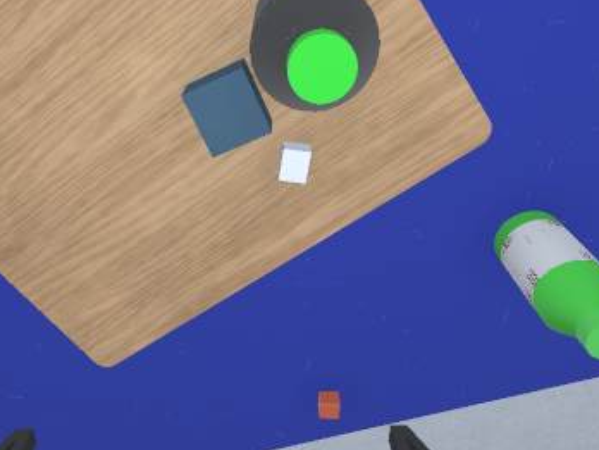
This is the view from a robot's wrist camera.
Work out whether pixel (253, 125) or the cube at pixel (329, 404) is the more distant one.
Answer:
cube at pixel (329, 404)
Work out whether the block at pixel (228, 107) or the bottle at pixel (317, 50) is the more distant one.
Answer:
block
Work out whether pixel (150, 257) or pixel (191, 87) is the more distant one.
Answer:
pixel (150, 257)
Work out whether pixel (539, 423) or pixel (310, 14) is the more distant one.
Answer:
pixel (539, 423)
